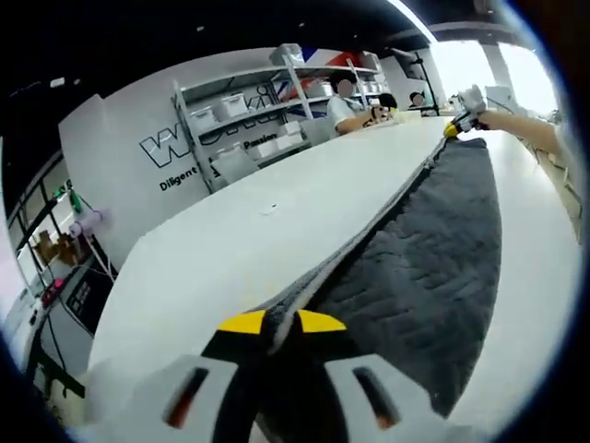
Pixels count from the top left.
From the camera's viewpoint, the farther of point [352, 369] and point [326, 325] is point [326, 325].
Of point [206, 317] and point [145, 129], the one with the larger depth is point [145, 129].
From the lens, point [167, 168] is about 1894 millimetres away.
Of point [176, 210] and point [414, 258], the one farther from the camera is point [176, 210].
The distance from point [145, 129] to point [352, 369] is 2637 millimetres.
The straight-line distance between point [206, 317] and point [167, 168] is 2298 millimetres.
